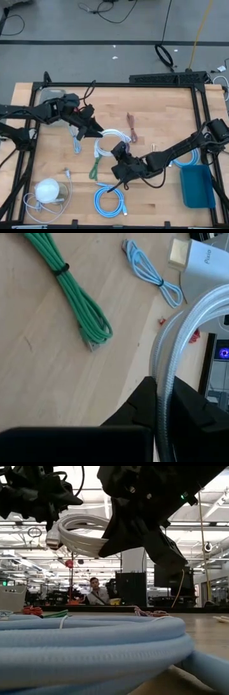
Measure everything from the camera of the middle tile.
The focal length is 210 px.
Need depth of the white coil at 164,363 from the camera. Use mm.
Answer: ~88 mm.
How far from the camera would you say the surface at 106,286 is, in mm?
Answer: ~229 mm.
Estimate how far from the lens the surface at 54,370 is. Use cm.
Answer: ~18.2 cm.
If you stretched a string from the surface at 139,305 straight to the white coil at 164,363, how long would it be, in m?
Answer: ~0.209 m.
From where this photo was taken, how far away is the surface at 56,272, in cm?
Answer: ~17.0 cm.
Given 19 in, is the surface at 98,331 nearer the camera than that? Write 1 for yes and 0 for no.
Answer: 1
